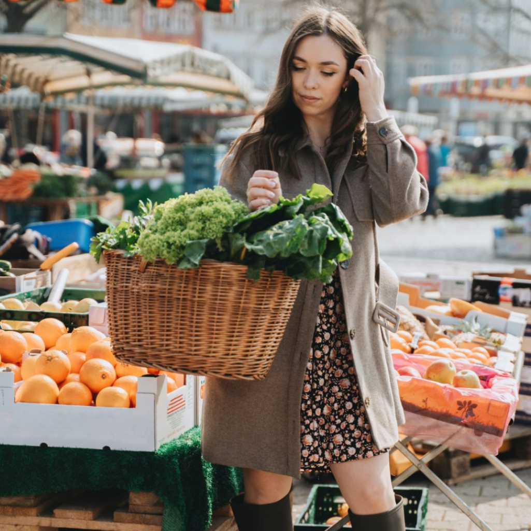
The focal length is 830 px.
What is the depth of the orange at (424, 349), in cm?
389.1
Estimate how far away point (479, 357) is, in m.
3.853
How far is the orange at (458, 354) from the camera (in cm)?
379.7
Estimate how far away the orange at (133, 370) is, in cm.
291.0
